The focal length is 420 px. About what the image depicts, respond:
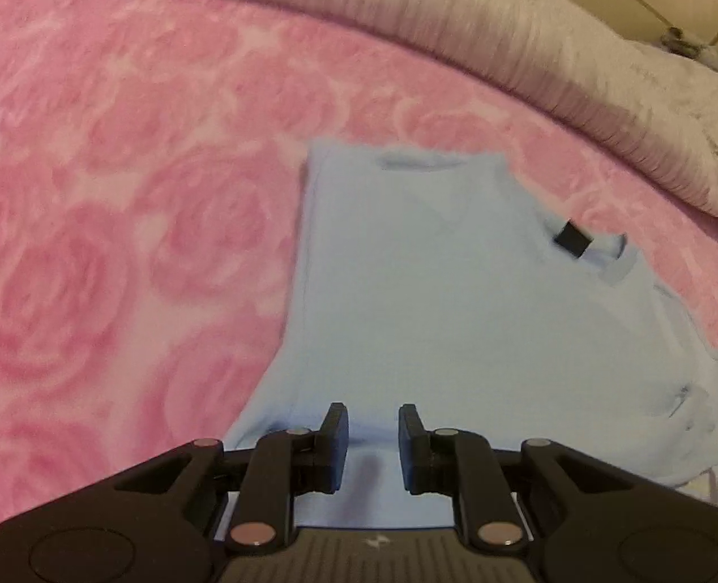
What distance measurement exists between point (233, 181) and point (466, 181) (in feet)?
0.64

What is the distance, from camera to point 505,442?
22.1 cm

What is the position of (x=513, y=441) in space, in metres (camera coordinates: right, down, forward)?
(0.090, 0.088, 0.223)

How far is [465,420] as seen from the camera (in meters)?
0.22

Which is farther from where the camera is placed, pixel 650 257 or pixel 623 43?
pixel 623 43

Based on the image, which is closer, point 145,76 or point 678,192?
point 145,76

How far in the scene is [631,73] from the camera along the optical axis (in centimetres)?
48.9

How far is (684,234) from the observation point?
47.6 centimetres

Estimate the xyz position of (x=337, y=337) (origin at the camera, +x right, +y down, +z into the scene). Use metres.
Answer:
(-0.012, 0.025, 0.230)

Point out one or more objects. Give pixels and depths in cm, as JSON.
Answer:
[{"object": "pink rose-patterned blanket", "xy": [102, 233], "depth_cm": 21.6}, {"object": "grey ribbed duvet", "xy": [584, 63], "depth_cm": 45.6}, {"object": "black tag", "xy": [572, 239], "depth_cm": 34.7}, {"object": "pale blue sweater", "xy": [442, 312], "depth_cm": 26.3}]

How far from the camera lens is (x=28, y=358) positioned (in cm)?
16.3

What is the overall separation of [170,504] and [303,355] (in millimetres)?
154

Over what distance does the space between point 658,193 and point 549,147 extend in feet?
0.79

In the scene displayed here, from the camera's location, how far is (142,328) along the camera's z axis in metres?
0.20

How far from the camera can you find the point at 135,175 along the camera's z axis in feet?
0.80

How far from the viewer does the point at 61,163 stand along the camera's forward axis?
0.23m

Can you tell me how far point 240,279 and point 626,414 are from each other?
29.3 centimetres

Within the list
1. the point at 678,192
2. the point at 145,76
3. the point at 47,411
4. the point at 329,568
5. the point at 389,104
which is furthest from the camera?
the point at 678,192
